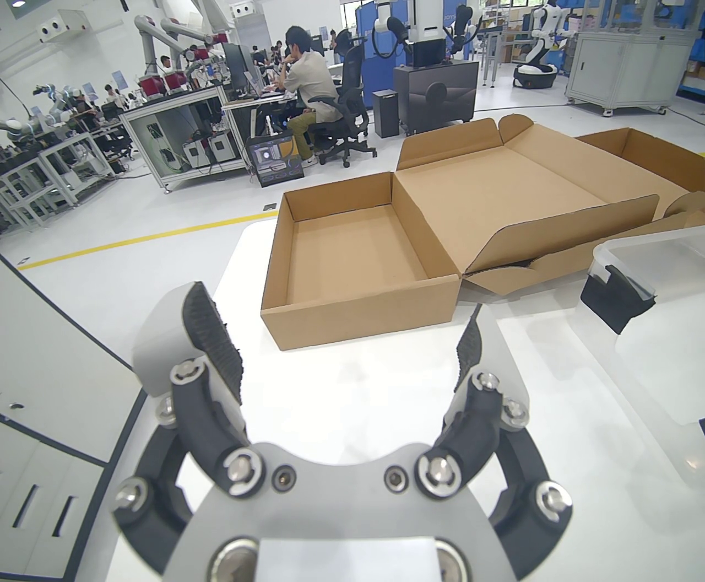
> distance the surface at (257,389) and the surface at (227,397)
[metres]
approximately 0.22 m
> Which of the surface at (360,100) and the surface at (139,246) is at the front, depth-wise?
the surface at (139,246)
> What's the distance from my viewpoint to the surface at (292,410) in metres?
approximately 0.26 m
